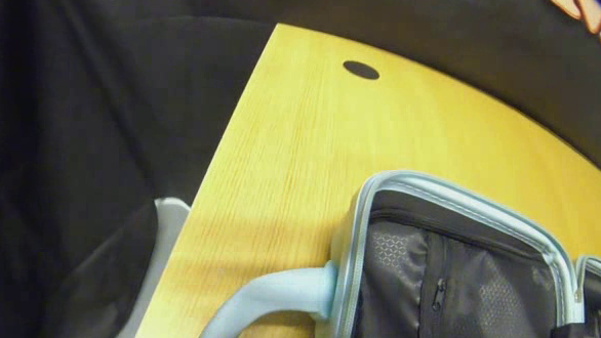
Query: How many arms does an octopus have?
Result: Eight
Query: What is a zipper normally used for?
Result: It is used to open and close things like bags, pockets and clothes.
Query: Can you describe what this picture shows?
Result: An open case with a dark lining and pale blue edging sits on a light wooden table with a curved edge, against a dark background.
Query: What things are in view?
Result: A wooden table, an open case, dark fabric
Query: From where this photo was taken, how far away is the surface at (32, 104), in inches?
Result: 14.0
